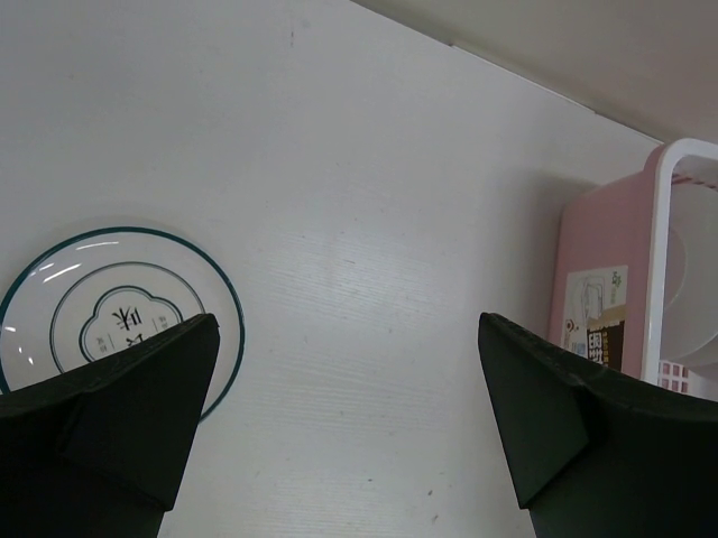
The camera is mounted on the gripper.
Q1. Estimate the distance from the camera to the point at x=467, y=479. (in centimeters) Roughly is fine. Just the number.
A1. 47

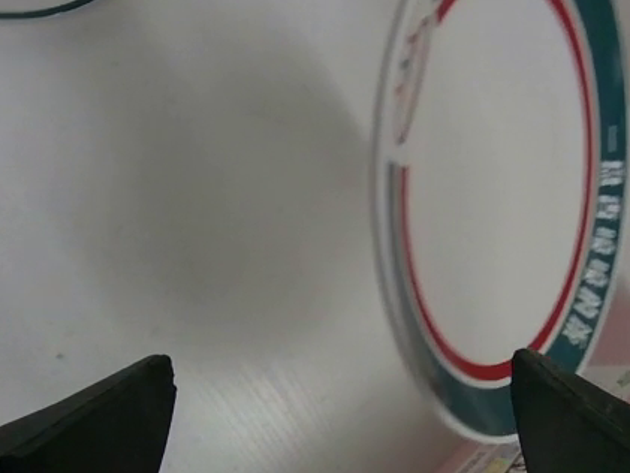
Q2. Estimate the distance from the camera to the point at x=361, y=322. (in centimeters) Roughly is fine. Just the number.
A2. 38

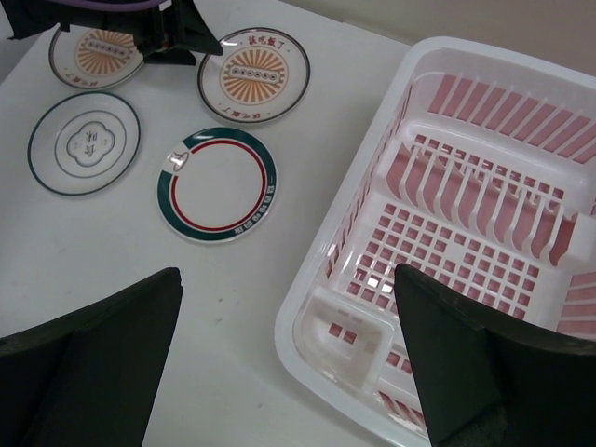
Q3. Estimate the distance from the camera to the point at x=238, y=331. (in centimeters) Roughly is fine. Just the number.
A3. 49

